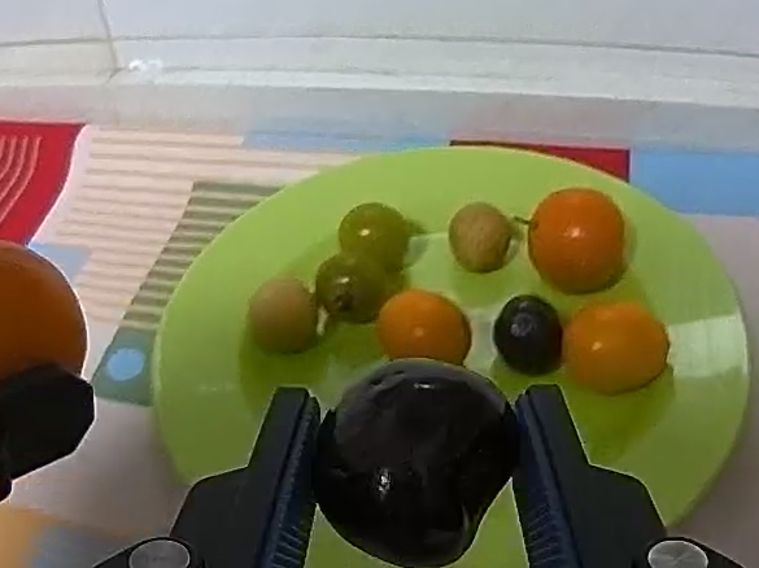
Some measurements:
Operator: depth relative to the camera, the dark plum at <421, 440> vs the green plate at <674, 428>: farther or closer?
A: farther
B: closer
Robot: B
Operator: quick one: does the green plate at <674, 428> move right or left to get to the dark plum?
A: left
B: right
Robot: A
Operator: Suppose the fingers open to 1cm. Is the dark plum narrow enough to slip between them?
A: Yes
B: No
Robot: B
